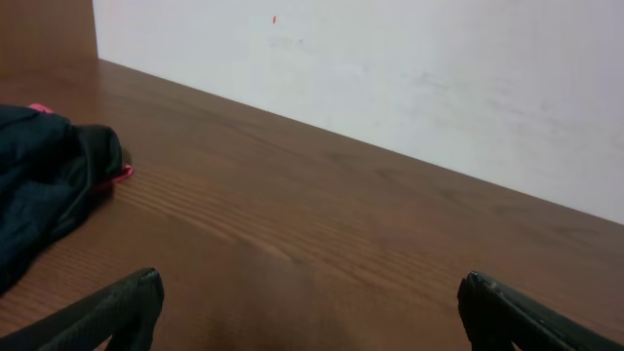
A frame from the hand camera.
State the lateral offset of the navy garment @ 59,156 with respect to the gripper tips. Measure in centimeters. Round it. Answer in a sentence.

The side-to-side move that centers the gripper on the navy garment @ 59,156 is 24 cm to the left.

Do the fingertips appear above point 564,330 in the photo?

Yes.

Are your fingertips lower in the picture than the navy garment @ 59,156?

Yes.

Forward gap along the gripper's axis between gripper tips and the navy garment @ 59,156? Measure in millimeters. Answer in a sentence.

Projected onto the approach axis, the distance from the fingertips to the navy garment @ 59,156 comes to 202 mm.

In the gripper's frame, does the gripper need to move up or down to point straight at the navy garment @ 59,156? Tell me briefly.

Move the gripper down.

